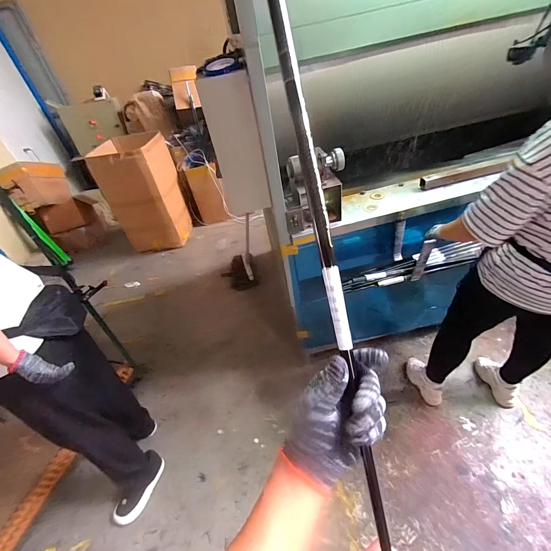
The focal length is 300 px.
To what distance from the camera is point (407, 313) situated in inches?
60.08

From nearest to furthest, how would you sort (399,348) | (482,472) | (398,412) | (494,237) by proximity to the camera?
(494,237) < (482,472) < (398,412) < (399,348)

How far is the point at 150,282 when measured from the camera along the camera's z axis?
2.229 meters

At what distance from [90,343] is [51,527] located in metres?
0.718

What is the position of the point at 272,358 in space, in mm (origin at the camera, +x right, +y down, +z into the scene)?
(-16, 482, 1720)

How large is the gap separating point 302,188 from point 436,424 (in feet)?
3.765

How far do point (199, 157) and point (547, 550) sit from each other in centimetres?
296.7

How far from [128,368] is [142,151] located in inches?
59.96

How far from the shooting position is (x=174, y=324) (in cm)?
204.1

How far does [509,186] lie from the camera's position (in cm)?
68.4

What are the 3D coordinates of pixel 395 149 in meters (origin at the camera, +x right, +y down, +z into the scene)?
(0.680, -0.712, 1.670)

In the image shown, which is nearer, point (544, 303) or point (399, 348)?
point (544, 303)

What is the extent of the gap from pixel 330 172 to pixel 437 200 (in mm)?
432

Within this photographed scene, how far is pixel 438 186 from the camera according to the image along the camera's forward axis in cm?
114.8

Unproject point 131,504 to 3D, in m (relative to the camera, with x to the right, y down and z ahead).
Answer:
(-0.557, 0.887, 1.144)

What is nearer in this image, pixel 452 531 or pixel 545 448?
pixel 452 531

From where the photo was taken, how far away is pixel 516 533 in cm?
98.7

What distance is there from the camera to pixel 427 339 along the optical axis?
1.555 m

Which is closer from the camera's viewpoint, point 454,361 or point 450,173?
point 450,173

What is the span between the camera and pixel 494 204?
0.727m

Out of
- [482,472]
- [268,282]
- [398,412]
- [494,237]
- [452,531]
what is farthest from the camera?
[268,282]

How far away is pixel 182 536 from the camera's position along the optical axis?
3.480 feet

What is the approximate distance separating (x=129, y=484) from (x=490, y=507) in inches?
52.95
